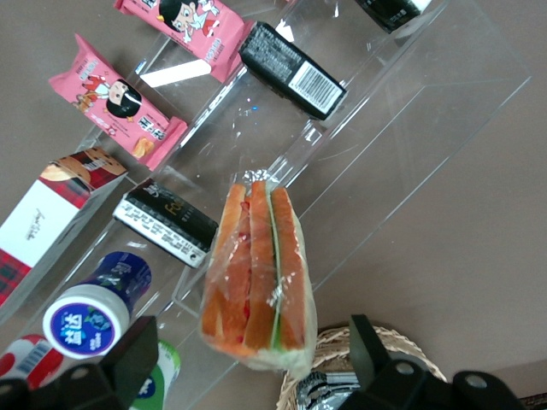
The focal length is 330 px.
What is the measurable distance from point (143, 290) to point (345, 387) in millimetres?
252

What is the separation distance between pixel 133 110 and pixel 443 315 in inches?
17.65

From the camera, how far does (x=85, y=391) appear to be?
0.088 metres

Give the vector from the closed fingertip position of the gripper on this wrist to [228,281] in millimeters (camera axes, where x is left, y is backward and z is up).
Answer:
(15, -13, 15)

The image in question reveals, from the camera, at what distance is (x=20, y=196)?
0.380 metres

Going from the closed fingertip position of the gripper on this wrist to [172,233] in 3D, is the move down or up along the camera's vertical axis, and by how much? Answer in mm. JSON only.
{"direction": "up", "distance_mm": 32}

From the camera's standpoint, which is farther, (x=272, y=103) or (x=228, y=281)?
(x=272, y=103)

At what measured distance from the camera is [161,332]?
10.88 inches

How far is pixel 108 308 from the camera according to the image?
23.4 centimetres

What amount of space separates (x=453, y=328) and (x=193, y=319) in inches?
14.28

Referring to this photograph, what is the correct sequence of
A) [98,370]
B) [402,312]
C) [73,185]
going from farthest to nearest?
[402,312], [73,185], [98,370]

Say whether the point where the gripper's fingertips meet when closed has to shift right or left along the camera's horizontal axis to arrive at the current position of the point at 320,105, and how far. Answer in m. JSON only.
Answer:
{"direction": "right", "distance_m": 0.039}

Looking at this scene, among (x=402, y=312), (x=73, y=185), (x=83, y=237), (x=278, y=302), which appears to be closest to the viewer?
(x=278, y=302)

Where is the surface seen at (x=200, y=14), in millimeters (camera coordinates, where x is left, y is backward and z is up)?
(64, -273, 160)

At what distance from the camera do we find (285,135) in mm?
369

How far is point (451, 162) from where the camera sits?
1.256ft

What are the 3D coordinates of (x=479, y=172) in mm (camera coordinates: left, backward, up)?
(-240, -387, 39)

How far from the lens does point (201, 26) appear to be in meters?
0.276

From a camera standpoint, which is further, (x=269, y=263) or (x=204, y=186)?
(x=204, y=186)

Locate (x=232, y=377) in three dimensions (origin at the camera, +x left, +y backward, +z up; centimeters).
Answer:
(6.4, -46.2, -24.4)

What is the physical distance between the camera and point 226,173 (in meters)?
0.379

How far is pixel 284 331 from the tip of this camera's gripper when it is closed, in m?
0.019

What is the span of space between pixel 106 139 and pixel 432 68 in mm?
352

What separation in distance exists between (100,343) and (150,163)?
163 mm

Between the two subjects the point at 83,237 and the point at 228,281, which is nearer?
the point at 228,281

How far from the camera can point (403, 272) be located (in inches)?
16.57

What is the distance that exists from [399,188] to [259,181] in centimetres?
22.3
